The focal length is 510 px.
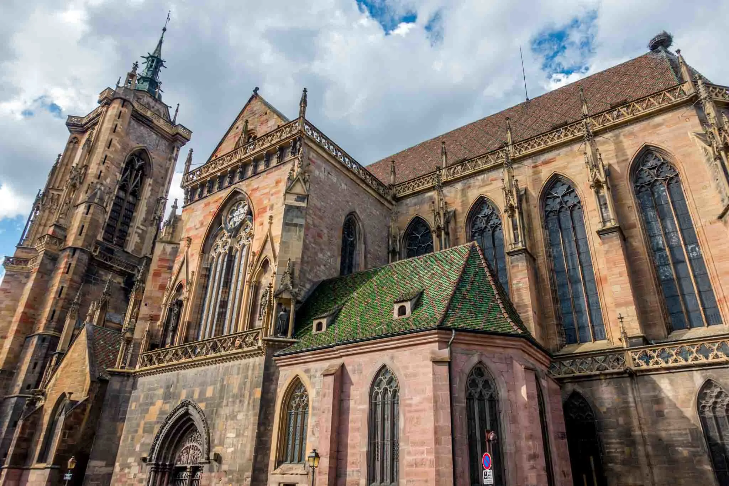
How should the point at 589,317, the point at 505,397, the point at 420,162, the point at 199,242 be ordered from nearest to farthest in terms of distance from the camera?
the point at 505,397, the point at 589,317, the point at 199,242, the point at 420,162

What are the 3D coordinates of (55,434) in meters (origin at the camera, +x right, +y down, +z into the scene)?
(-10.27, 6.35, 16.91)

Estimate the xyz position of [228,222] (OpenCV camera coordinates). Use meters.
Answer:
(-5.14, -0.78, 19.23)

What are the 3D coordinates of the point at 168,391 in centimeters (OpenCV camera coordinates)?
(-602, 457, 1566)

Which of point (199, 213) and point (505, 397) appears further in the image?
point (199, 213)

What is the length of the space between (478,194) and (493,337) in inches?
389

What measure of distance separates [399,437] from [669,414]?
7.24 meters

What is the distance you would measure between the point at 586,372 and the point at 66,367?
1840 centimetres

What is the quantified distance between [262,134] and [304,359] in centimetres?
1047

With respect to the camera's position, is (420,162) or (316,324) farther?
(420,162)

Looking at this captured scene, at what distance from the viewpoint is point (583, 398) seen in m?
14.3

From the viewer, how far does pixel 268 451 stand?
12.7 meters

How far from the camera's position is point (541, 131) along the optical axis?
21125mm

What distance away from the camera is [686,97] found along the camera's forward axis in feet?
55.3

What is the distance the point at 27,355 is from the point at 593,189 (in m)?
25.8

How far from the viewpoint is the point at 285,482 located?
39.4 feet

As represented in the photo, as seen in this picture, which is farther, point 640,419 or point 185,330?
point 185,330

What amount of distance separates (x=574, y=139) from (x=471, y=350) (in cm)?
1099

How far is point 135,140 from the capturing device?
115ft

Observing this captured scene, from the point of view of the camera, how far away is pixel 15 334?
2486 cm

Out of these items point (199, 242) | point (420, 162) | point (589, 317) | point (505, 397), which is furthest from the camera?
point (420, 162)

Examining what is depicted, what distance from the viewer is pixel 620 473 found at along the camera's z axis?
1322 centimetres

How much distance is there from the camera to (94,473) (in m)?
15.4
